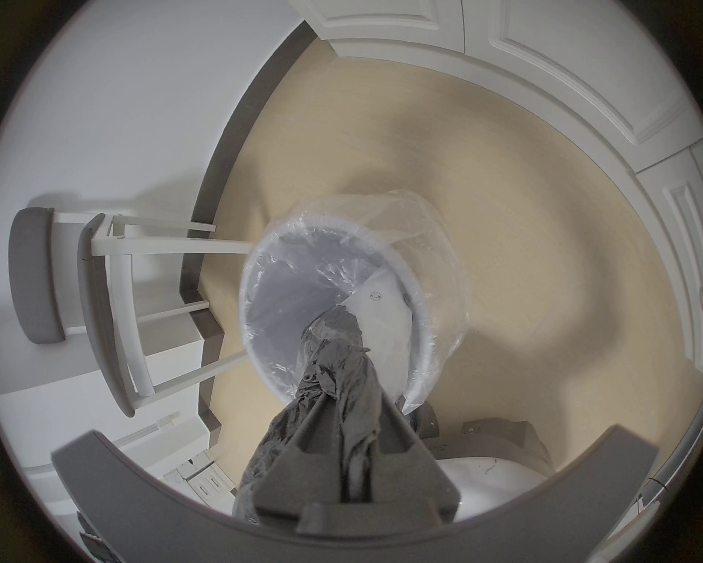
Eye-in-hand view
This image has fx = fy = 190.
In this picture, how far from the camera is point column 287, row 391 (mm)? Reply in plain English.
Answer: It's roughly 218 mm from the lens.
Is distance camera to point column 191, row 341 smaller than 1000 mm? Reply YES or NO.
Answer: YES
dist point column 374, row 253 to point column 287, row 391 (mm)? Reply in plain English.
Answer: About 205 mm, straight-line.
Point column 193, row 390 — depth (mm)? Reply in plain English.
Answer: I'd say 714 mm.
